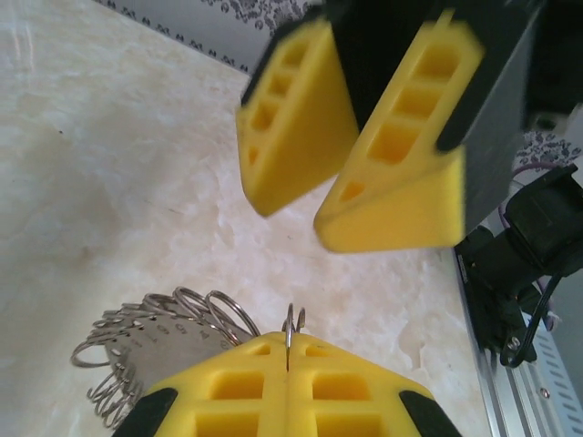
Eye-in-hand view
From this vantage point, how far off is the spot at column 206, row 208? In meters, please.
0.339 m

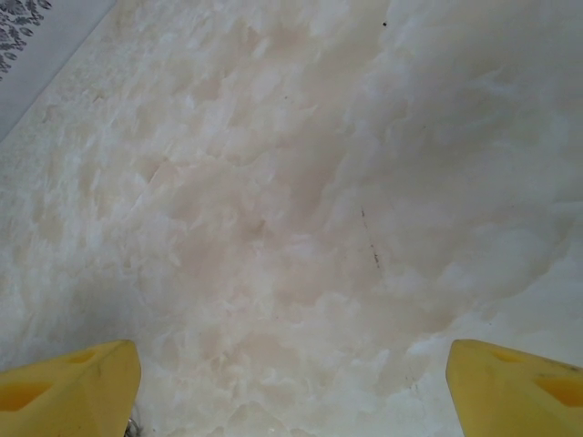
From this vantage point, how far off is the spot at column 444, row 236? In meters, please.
0.160 m

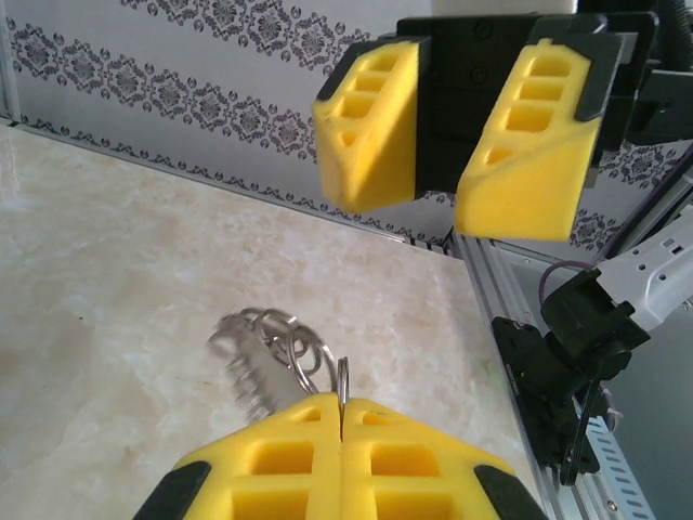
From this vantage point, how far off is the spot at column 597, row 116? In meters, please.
0.102 m

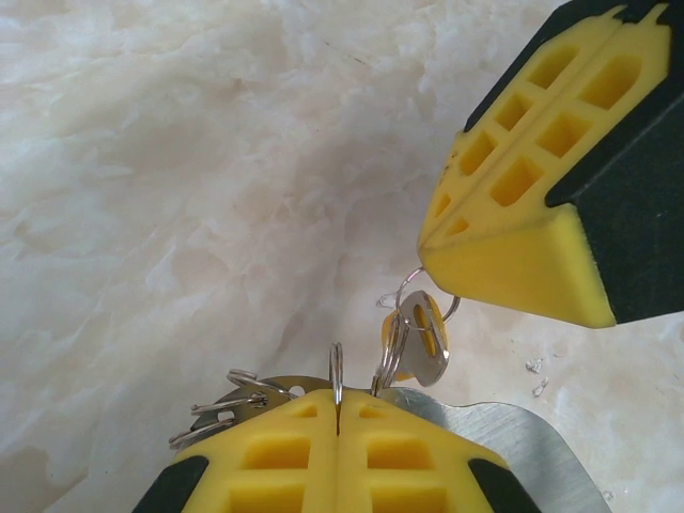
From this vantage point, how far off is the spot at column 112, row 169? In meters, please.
0.208 m

